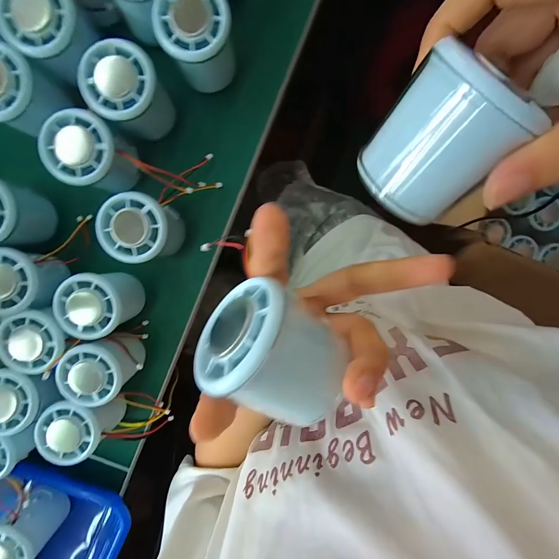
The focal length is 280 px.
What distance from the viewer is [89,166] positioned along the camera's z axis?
0.224 meters

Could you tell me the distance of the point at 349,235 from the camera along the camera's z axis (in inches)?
14.65

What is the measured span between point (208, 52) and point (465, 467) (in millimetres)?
322

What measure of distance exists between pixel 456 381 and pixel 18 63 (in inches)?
15.49

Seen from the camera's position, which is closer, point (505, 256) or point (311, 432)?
point (311, 432)

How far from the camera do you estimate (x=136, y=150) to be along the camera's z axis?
26.8 centimetres

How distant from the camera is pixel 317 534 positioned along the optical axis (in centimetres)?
17.1

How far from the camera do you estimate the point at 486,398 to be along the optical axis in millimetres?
166

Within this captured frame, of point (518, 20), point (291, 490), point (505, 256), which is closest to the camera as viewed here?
point (518, 20)

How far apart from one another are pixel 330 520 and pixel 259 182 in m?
0.395

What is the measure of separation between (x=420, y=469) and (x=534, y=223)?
522 millimetres

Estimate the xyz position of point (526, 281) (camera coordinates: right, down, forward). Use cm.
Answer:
(33.3, 0.3, 37.5)

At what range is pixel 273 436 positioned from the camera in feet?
0.810

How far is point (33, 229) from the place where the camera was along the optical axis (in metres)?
0.249

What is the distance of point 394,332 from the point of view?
23.7 cm

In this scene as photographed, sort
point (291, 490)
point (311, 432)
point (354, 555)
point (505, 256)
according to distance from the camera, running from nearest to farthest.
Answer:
point (354, 555) < point (291, 490) < point (311, 432) < point (505, 256)

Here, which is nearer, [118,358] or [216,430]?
[216,430]

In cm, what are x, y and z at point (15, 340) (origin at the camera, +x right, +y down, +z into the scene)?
(-22.9, 5.3, 24.1)

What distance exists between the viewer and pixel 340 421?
0.222 meters

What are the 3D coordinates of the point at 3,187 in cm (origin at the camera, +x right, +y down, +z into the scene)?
(-22.1, -7.3, 22.3)

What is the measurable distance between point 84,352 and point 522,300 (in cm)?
52.4

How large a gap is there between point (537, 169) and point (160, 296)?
30.6cm

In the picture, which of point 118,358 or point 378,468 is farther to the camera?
point 118,358
